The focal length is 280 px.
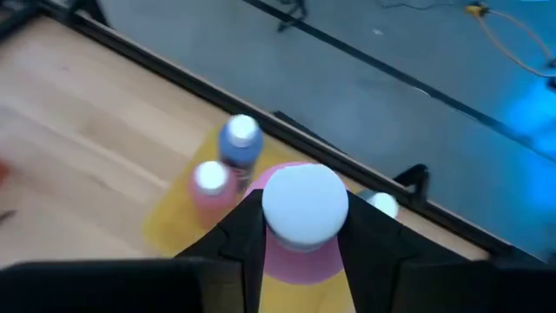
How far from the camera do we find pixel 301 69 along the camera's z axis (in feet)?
5.365

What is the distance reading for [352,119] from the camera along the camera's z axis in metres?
1.566

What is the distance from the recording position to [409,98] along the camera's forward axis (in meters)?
1.711

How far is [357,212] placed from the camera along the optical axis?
84 millimetres

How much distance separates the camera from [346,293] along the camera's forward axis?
387mm

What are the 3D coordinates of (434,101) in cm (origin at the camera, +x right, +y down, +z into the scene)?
(98.4, -33.1, 174.4)

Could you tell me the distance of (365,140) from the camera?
153.1cm

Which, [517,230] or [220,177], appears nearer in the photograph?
[220,177]

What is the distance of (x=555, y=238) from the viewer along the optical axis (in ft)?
4.967

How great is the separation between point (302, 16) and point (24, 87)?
168.5cm

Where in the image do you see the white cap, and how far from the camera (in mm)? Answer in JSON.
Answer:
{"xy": [303, 203], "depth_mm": 87}

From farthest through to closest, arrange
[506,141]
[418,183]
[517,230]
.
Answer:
[506,141] → [517,230] → [418,183]

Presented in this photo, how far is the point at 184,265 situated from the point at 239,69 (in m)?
1.606

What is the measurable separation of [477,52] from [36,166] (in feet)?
8.285

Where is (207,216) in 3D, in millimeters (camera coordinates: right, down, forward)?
(-79, 70, 318)

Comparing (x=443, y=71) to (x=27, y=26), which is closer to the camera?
(x=27, y=26)

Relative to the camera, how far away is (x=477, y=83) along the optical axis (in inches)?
74.06

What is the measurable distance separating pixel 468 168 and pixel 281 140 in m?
1.568
